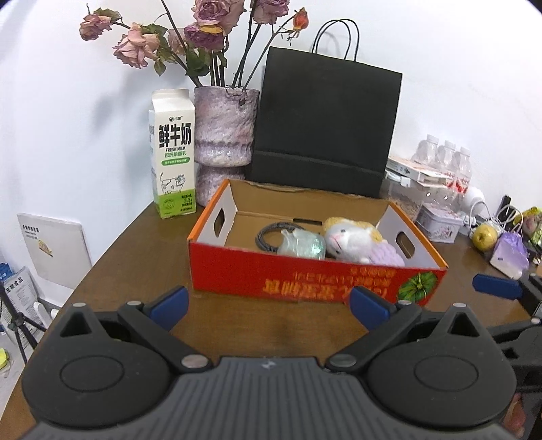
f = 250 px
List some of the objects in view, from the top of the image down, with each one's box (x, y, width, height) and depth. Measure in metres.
- dried pink rose: [218, 0, 28, 36], 0.266 m
- dried pink rose: [113, 23, 46, 45], 0.249 m
- dried pink rose: [184, 23, 40, 27], 0.270 m
- dried pink rose: [167, 28, 20, 27], 0.354 m
- black paper bag: [247, 47, 155, 150], 0.410 m
- stone flower vase: [194, 86, 65, 82], 0.394 m
- milk carton: [149, 89, 47, 129], 0.362 m
- clear plastic bottle: [412, 134, 27, 32], 0.502 m
- clear plastic bottle: [432, 140, 25, 71], 0.522 m
- clear plastic bottle: [449, 147, 23, 64], 0.492 m
- red cardboard box: [188, 180, 259, 125], 0.260 m
- white plush toy: [324, 217, 81, 49], 0.301 m
- black coiled hose: [255, 222, 50, 31], 0.387 m

